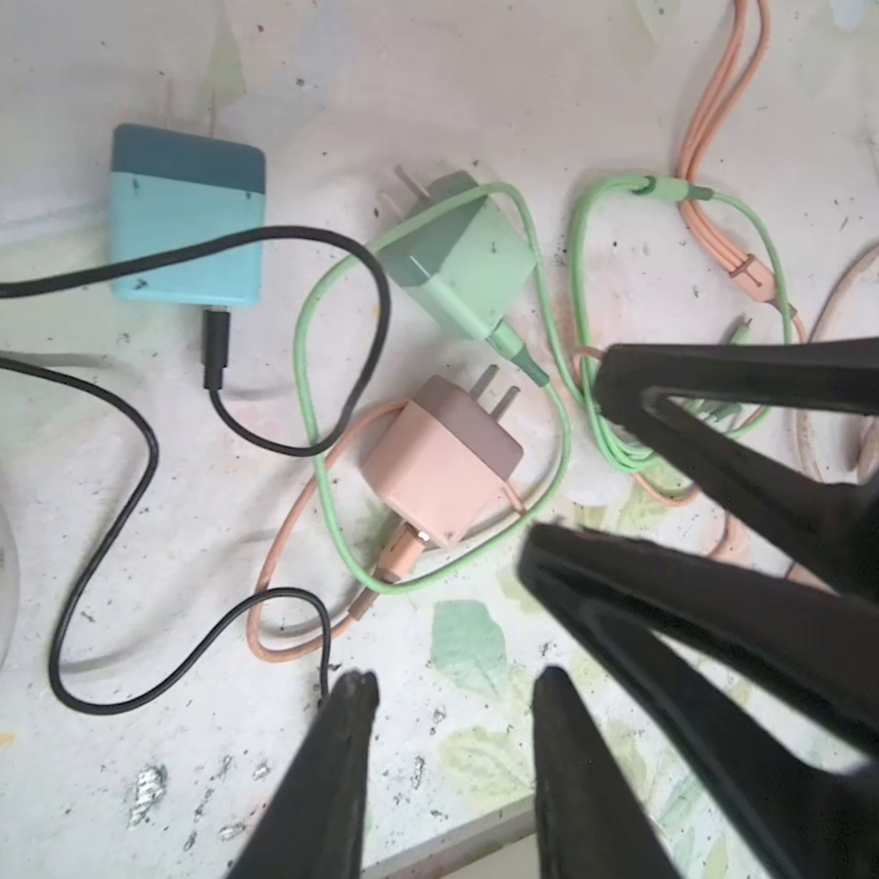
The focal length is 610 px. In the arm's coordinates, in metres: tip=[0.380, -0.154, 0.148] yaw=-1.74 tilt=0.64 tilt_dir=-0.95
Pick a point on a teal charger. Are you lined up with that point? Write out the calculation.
Teal charger: at (188, 184)
Where the gripper would land, going straight down: (267, 506)
Error right in the picture ≈ -0.027 m
Error up in the picture ≈ 0.096 m
Picture right, in the arm's axes = (cos(yaw), sin(yaw)) = (cos(-1.74), sin(-1.74)) = (-0.168, -0.986)
Picture up, in the arm's axes = (-sin(yaw), cos(yaw)) = (0.986, -0.168)
Move = error right × picture right + error up × picture up = -0.027 × (-0.168, -0.986) + 0.096 × (0.986, -0.168) = (0.099, 0.010) m
New position = tip + move = (0.380, -0.154) + (0.099, 0.010) = (0.479, -0.144) m
Length of the move = √(0.099² + 0.010²) = 0.100 m
Lined up (within 0.02 m)? 0.100 ≥ 0.02, so no
